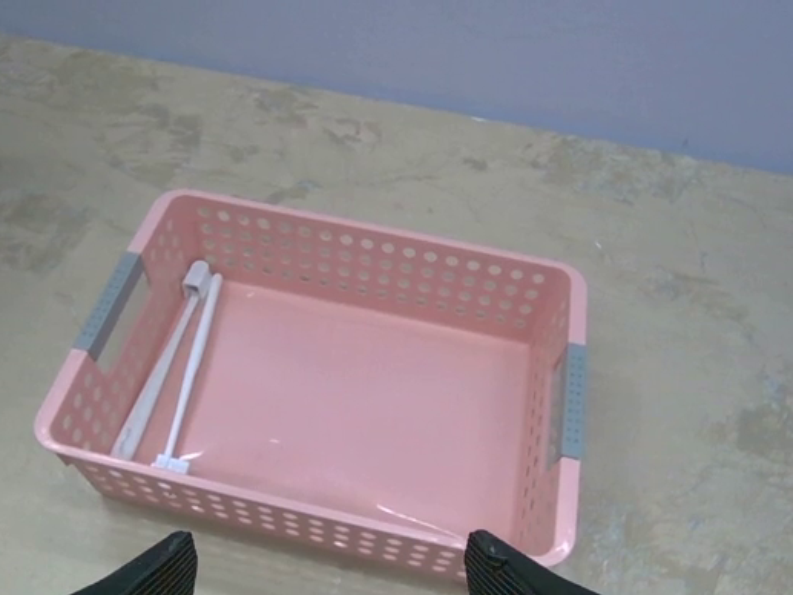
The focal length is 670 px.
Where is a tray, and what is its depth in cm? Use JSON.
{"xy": [381, 430], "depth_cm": 46.2}
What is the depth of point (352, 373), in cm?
48.6
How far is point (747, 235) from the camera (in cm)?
58.0
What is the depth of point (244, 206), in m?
0.458
